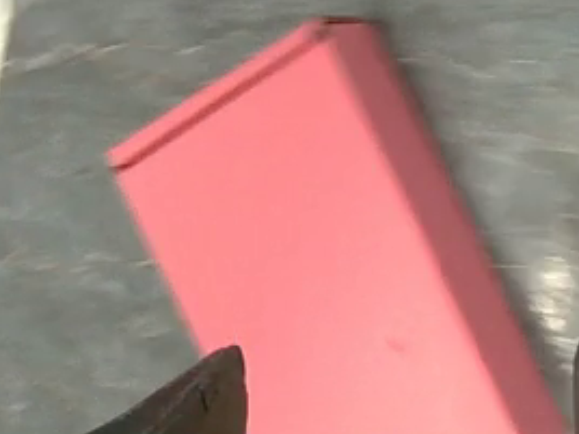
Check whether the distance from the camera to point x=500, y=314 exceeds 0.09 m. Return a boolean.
True

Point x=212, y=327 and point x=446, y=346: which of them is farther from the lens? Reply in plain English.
Between point x=446, y=346 and point x=212, y=327, the one that lies farther from the camera is point x=212, y=327.

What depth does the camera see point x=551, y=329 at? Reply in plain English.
The range from the camera to point x=551, y=329 is 0.217 m.

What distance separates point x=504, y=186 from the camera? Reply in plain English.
Relative to the camera, point x=504, y=186 sits at a depth of 0.218 m.

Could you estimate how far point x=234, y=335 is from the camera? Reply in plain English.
In this image, the depth of point x=234, y=335 is roughly 0.241 m.

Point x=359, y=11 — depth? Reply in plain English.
The distance from the camera to point x=359, y=11 is 0.232 m.

